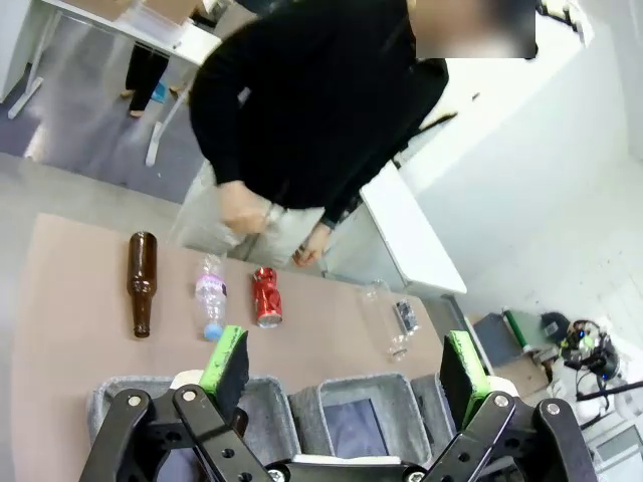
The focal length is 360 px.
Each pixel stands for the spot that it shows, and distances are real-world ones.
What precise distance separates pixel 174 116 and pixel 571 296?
3.776 metres

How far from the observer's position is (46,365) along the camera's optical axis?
0.394m

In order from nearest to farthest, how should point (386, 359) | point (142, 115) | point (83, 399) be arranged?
1. point (83, 399)
2. point (386, 359)
3. point (142, 115)

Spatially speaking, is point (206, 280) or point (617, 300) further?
point (617, 300)

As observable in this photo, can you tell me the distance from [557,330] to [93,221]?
3.389 meters

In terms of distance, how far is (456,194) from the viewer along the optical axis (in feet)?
8.225

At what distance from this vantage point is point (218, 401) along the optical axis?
10.6 centimetres

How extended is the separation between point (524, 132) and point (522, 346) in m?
1.393

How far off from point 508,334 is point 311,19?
6.563 feet

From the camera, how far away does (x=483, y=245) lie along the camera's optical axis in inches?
124.24

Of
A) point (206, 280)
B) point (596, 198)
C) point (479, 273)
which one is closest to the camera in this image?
point (206, 280)

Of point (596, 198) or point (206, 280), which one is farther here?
point (596, 198)

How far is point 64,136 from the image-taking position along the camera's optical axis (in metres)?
1.703

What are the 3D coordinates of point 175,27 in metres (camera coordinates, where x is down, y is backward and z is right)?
(-1.090, -1.487, -0.730)

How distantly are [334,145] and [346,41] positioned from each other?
0.223 metres

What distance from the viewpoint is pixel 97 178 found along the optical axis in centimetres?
173.4

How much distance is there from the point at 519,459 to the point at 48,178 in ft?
6.789

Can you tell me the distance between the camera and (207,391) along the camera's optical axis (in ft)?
0.339

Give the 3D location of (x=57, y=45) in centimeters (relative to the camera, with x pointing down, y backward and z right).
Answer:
(-158.8, -201.3, -208.9)

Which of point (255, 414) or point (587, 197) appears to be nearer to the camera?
point (255, 414)

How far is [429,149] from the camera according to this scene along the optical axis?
2359 millimetres

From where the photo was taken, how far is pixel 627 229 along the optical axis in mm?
2412

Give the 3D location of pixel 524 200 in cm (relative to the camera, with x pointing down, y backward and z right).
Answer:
(-38.4, -270.8, 169.6)
